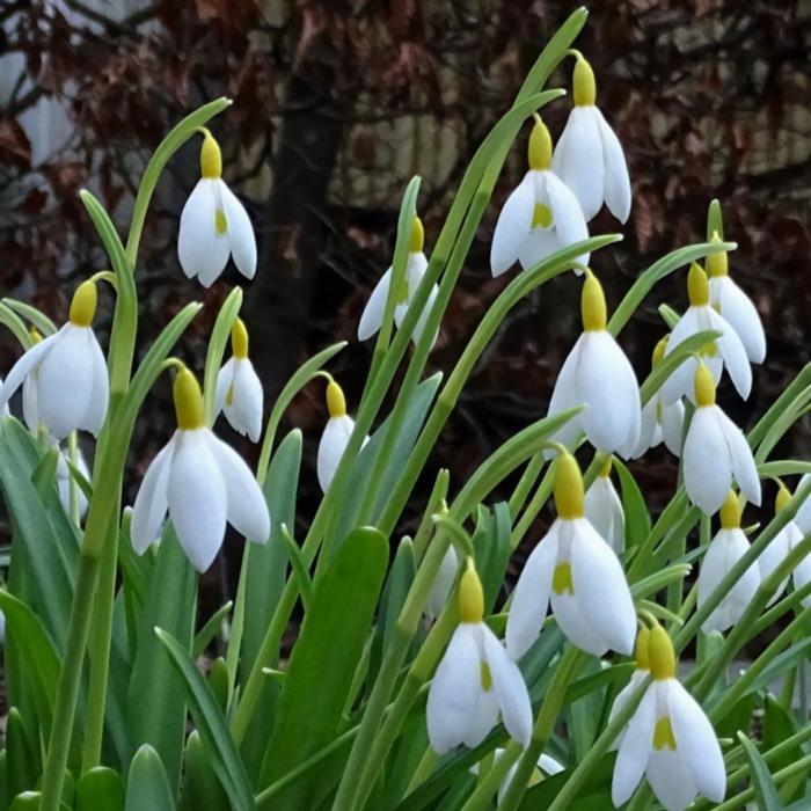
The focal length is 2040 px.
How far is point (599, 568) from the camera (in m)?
0.36
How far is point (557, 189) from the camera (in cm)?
43.3
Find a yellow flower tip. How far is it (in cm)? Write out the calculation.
Pixel: (568, 488)
Edge pixels: (565, 453), (570, 519)
Apparent size = √((570 − 565)² + (519 − 453)²) = 66 px
Actual size ≈ 1.2 cm
Distance = focal length × actual size / apparent size = 2040 × 1.2 / 66 = 37.1 cm
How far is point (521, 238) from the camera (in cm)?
43.9
